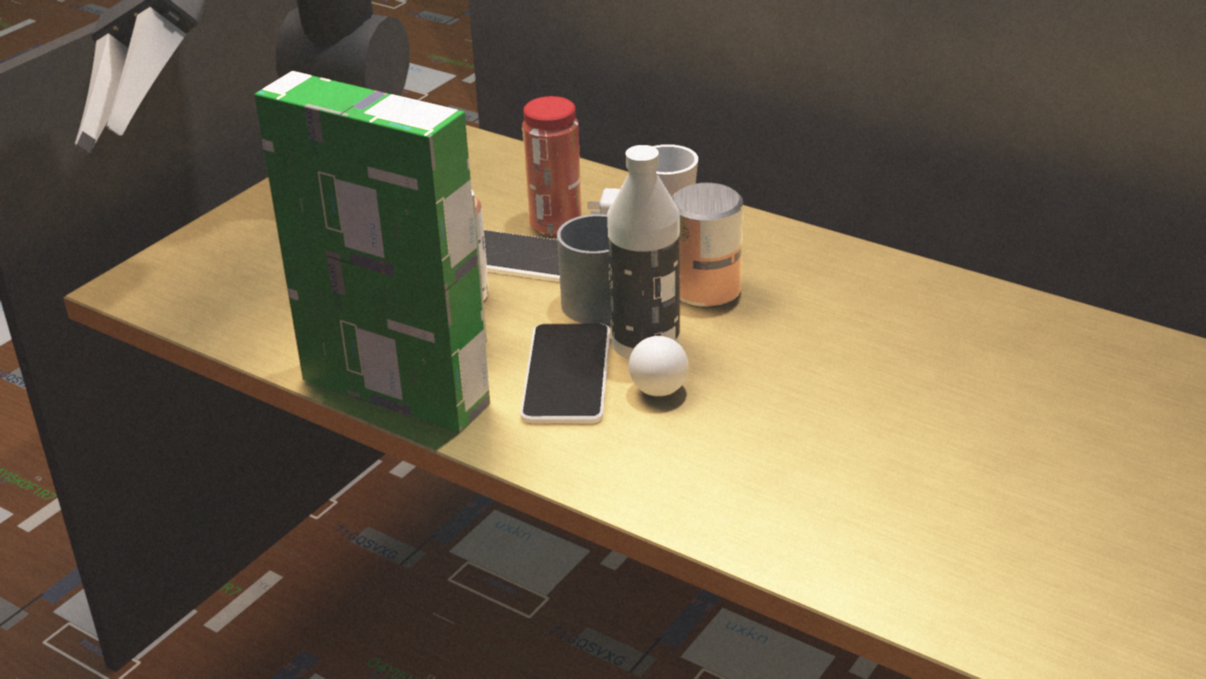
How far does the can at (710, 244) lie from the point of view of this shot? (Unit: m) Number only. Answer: 1.6
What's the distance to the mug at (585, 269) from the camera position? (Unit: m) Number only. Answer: 1.6
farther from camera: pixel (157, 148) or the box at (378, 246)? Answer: pixel (157, 148)
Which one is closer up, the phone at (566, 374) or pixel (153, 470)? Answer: phone at (566, 374)
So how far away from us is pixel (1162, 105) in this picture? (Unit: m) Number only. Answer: 1.7
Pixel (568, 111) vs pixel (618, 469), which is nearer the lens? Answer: pixel (618, 469)
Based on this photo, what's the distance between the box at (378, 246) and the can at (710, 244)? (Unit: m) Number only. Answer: 0.4
